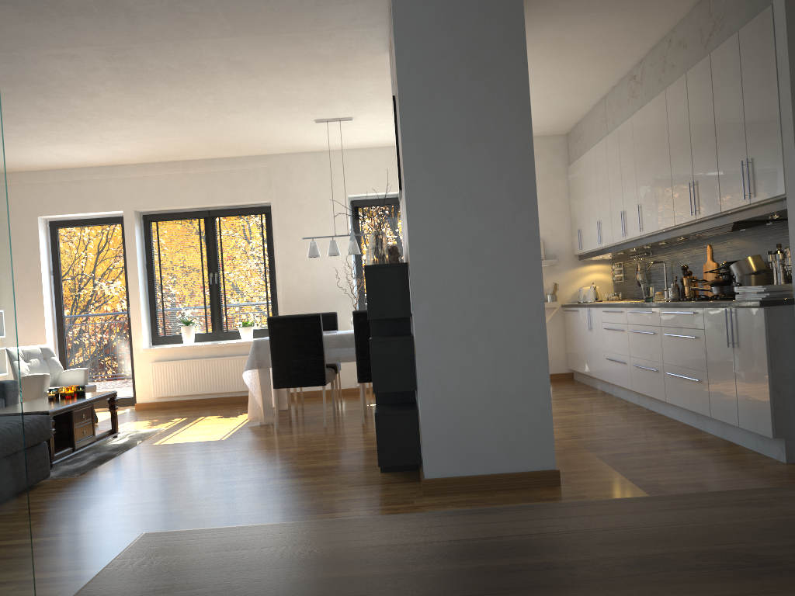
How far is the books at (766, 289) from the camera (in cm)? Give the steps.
Opposite edges: (734, 289), (791, 288)
Real size ≈ 31.8 cm
Size in pixels = √((791 − 734)² + (289 − 288)²) = 57 px
Focal length ≈ 690 px
Distance from the camera = focal length × real size ÷ size in pixels = 690 × 31.8 ÷ 57 = 384.9 cm
